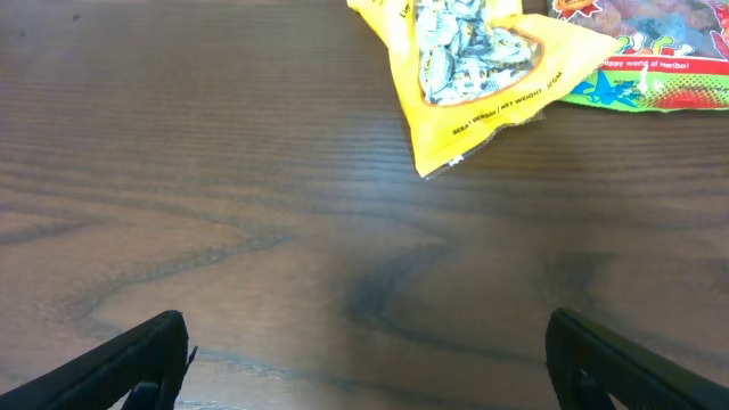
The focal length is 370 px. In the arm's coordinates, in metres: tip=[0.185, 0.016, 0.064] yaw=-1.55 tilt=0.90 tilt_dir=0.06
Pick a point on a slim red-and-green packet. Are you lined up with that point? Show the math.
Slim red-and-green packet: at (664, 74)
Going straight down, the gripper lands at: (369, 361)
Offset right in the picture ~ 0.162 m
Offset up in the picture ~ 0.143 m
Picture right, in the arm's axes = (cos(yaw), sin(yaw)) = (cos(-1.55), sin(-1.55)) = (0.021, -1.000)
Picture up, in the arm's axes = (-sin(yaw), cos(yaw)) = (1.000, 0.021)
Move = offset right * picture right + offset up * picture up = 0.162 * (0.021, -1.000) + 0.143 * (1.000, 0.021) = (0.146, -0.159) m
Goal = tip + move = (0.185, 0.016) + (0.146, -0.159) = (0.331, -0.143) m
Length of the move = sqrt(0.146**2 + (-0.159)**2) = 0.216 m
Lined up (within 0.02 m)? 0.216 >= 0.02, so no
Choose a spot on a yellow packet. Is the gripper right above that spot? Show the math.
Yellow packet: at (484, 67)
Going straight down, the gripper lands at: (369, 361)
Offset right in the picture ~ 0.060 m
Offset up in the picture ~ 0.134 m
Picture right, in the arm's axes = (cos(yaw), sin(yaw)) = (cos(-1.55), sin(-1.55)) = (0.021, -1.000)
Picture up, in the arm's axes = (-sin(yaw), cos(yaw)) = (1.000, 0.021)
Move = offset right * picture right + offset up * picture up = 0.060 * (0.021, -1.000) + 0.134 * (1.000, 0.021) = (0.135, -0.057) m
Goal = tip + move = (0.185, 0.016) + (0.135, -0.057) = (0.320, -0.041) m
Length of the move = sqrt(0.135**2 + (-0.057)**2) = 0.147 m
Lined up (within 0.02 m)? 0.147 >= 0.02, so no
